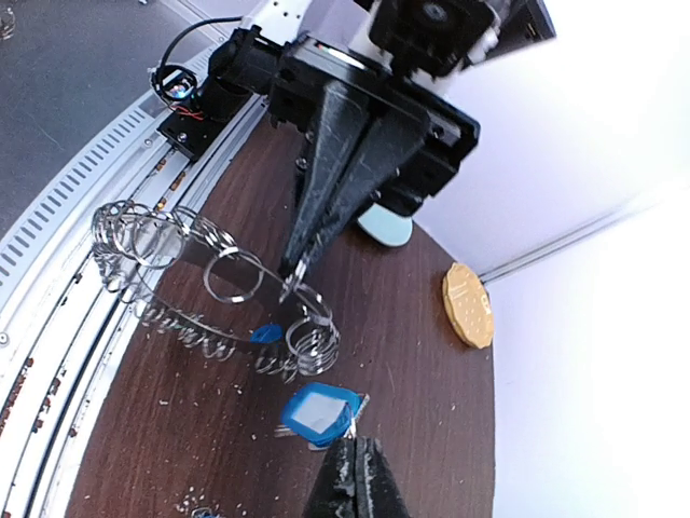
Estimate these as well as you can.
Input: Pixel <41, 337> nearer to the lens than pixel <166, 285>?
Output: Yes.
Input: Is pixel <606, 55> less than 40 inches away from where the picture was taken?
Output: Yes.
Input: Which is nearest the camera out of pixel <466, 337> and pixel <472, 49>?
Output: Pixel <472, 49> is the nearer one.
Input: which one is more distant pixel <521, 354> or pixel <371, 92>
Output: Pixel <521, 354> is deeper.
